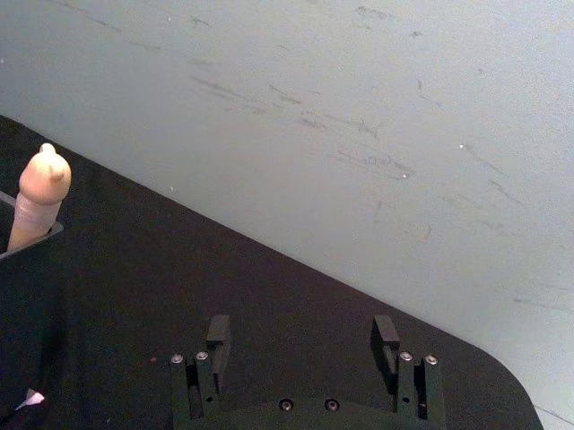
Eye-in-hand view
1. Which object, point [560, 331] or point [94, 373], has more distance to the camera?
Point [560, 331]
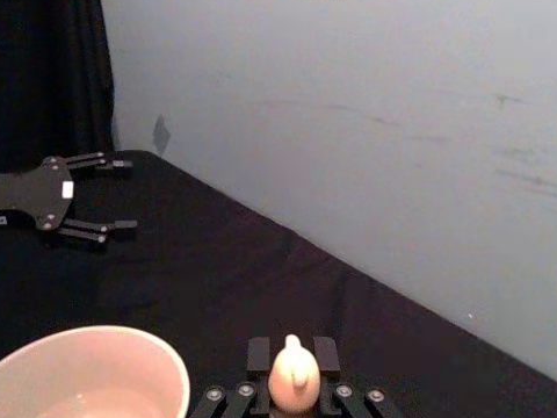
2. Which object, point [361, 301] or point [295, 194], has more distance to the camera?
Point [295, 194]
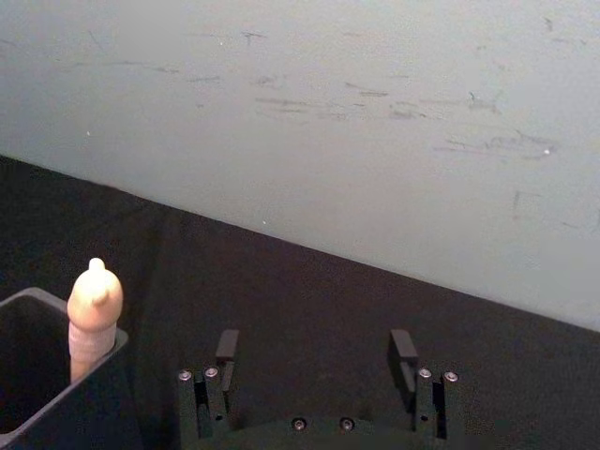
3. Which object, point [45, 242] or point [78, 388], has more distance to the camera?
Point [45, 242]
